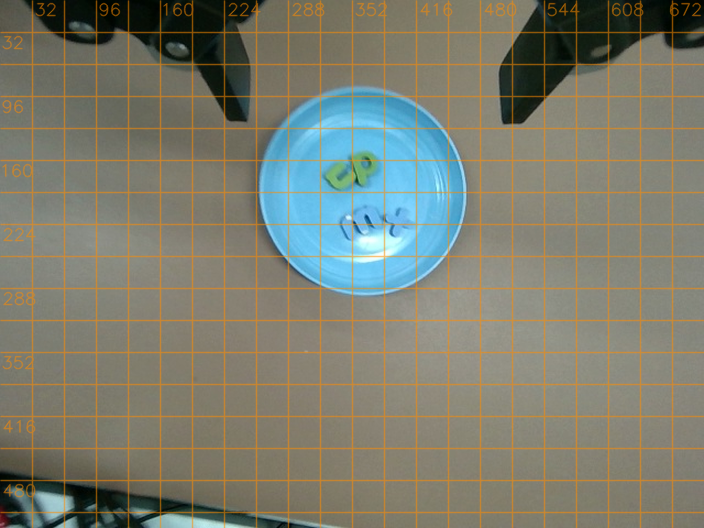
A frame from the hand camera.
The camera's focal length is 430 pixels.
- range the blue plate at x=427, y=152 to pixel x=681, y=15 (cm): 33.9
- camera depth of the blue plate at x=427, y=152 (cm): 42.8
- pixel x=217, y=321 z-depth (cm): 41.4
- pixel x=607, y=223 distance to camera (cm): 46.2
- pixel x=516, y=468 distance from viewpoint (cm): 44.5
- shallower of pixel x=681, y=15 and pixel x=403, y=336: pixel x=681, y=15
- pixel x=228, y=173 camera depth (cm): 41.8
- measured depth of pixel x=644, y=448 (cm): 46.1
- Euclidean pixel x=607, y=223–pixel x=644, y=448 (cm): 24.8
